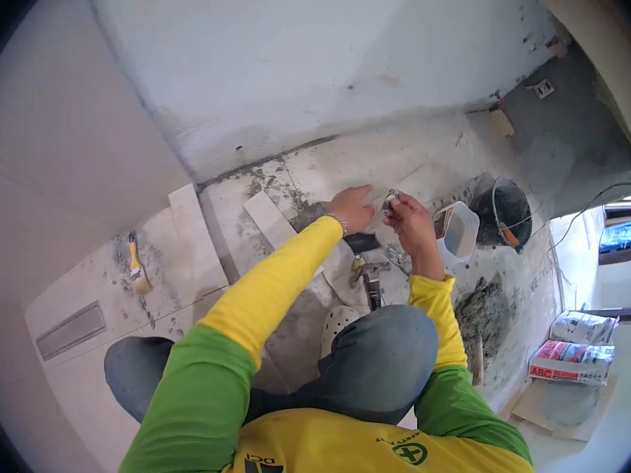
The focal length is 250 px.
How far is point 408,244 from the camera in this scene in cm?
43.8

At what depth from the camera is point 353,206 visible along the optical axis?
1.419 feet

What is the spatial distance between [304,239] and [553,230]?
1.564m

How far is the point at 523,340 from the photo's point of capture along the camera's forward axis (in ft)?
2.514

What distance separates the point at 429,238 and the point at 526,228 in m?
0.653

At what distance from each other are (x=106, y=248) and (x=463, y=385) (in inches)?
37.57

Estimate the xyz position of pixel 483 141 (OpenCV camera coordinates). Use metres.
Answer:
(0.781, -0.453, 0.885)

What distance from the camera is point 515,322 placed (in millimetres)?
758

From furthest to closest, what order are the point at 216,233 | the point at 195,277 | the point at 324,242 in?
the point at 216,233
the point at 195,277
the point at 324,242

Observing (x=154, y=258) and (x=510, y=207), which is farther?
(x=510, y=207)

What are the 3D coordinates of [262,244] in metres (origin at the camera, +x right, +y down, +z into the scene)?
(-0.142, 0.022, 0.653)

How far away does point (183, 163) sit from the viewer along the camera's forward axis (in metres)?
0.497

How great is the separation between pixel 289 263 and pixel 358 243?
1.069 ft

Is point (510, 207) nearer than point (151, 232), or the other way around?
point (151, 232)

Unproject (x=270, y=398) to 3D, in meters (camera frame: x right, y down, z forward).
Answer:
(-0.107, 0.371, 0.465)

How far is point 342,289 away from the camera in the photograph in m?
0.670

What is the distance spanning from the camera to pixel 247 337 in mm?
254

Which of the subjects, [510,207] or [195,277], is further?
[510,207]

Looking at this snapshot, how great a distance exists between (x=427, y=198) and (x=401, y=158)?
16.8 centimetres

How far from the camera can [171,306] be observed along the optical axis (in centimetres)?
58.6

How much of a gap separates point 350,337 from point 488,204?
0.684 metres

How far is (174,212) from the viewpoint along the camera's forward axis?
1.812 feet

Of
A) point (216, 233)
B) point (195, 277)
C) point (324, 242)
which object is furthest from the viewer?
point (216, 233)
